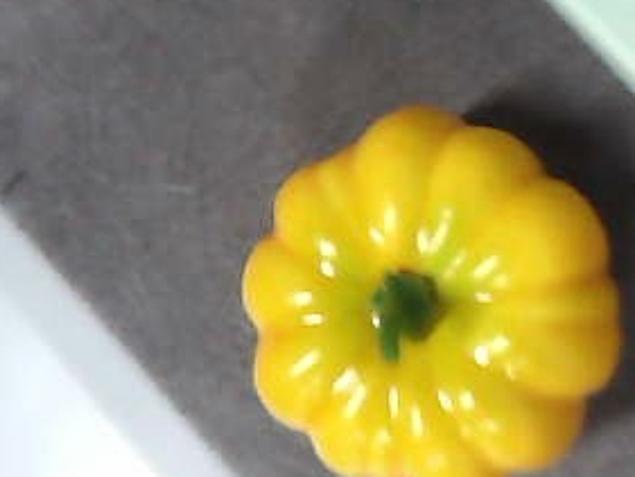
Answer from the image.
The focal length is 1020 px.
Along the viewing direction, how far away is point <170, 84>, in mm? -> I'd estimate 278 mm.
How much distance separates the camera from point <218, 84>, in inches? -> Close to 10.7 in.
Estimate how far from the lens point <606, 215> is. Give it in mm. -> It's 235 mm away.
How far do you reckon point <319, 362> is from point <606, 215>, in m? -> Straight line: 0.080 m.
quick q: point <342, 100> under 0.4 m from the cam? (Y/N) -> Y
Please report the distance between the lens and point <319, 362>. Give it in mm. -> I'd estimate 207 mm.
